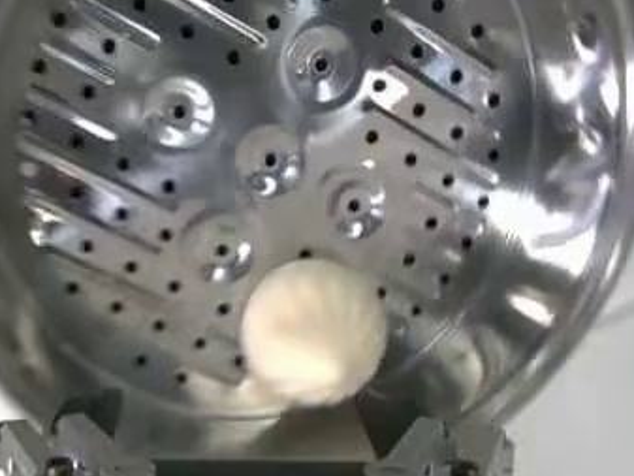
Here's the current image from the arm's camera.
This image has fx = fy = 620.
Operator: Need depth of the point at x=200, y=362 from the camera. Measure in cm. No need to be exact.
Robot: Estimated at 33 cm.
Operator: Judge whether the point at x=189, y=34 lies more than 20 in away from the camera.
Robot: No
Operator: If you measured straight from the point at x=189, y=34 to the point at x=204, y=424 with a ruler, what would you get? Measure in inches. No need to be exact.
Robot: About 8 in.
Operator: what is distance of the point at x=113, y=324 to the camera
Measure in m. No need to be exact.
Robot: 0.31 m from the camera.
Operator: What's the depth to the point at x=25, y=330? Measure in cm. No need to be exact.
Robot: I'd say 27 cm.
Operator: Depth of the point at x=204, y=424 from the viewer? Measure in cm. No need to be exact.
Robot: About 32 cm from the camera.
